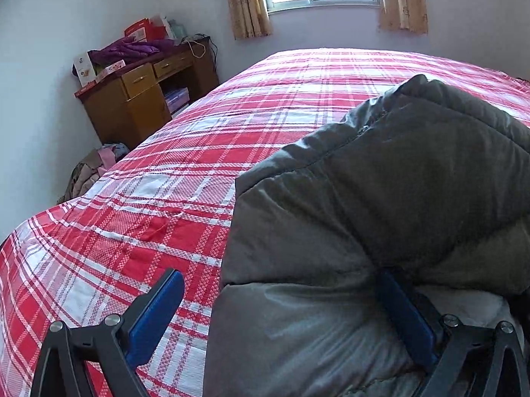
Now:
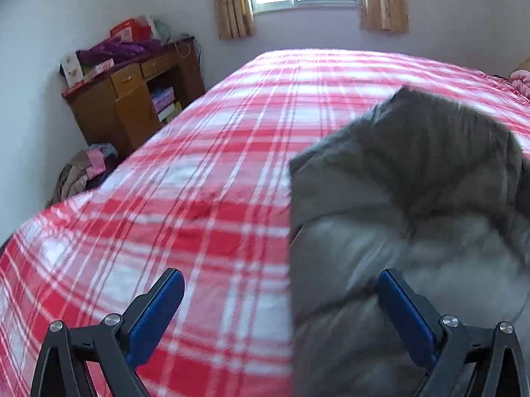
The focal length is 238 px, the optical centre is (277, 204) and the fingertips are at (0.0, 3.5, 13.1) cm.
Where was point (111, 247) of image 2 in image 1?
[77, 259]
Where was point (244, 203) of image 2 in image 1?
[204, 222]
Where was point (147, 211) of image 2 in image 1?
[111, 225]
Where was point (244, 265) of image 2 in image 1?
[186, 301]
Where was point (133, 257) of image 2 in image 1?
[92, 273]
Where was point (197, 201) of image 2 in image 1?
[157, 217]
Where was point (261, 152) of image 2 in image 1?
[237, 161]
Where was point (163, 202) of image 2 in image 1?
[127, 216]
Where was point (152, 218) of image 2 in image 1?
[114, 233]
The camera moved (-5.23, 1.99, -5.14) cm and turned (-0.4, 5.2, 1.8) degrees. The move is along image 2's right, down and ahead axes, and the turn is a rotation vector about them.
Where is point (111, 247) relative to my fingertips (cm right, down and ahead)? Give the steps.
Same point in image 1: (77, 259)
Lens distortion: too large to triangulate
Depth ≈ 23.0 cm
Right of the camera ≈ -19.8 cm
Down from the camera ≈ 5.2 cm
From the fingertips = (right, down, depth) − fingertips = (-19.8, 5.2, 23.0) − (0.0, 3.5, 13.1) = (-19.8, 1.7, 9.9) cm
Between the fingers? no
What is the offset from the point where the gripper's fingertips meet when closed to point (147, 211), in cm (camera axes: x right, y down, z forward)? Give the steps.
Same point in image 1: (111, 225)
Lens distortion: too large to triangulate
Depth ≈ 26.8 cm
Right of the camera ≈ -16.4 cm
Down from the camera ≈ 0.9 cm
From the fingertips = (right, down, depth) − fingertips = (-16.4, 0.9, 26.8) − (0.0, 3.5, 13.1) = (-16.4, -2.6, 13.7) cm
Between the fingers? no
